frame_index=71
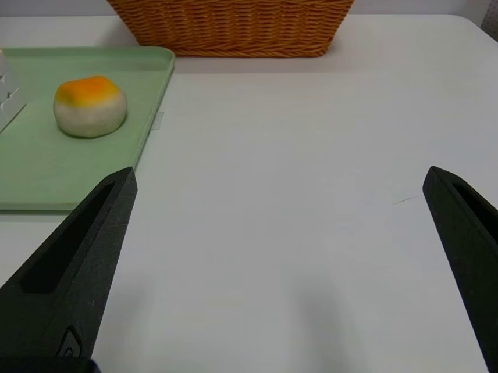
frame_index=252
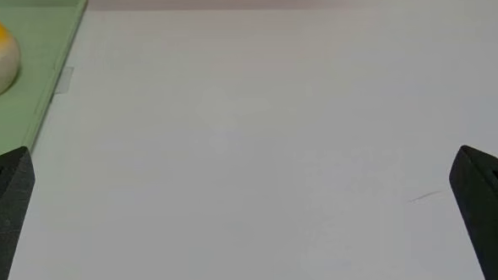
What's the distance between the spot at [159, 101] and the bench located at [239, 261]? 0.132 m
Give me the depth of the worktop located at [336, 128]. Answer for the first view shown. 0.344 m
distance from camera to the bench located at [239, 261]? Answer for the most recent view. 0.239 m
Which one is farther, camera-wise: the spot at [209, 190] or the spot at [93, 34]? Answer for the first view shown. The spot at [93, 34]
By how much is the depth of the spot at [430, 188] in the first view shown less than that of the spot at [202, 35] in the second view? 0.285 m
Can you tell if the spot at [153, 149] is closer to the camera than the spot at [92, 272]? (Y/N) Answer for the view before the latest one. N
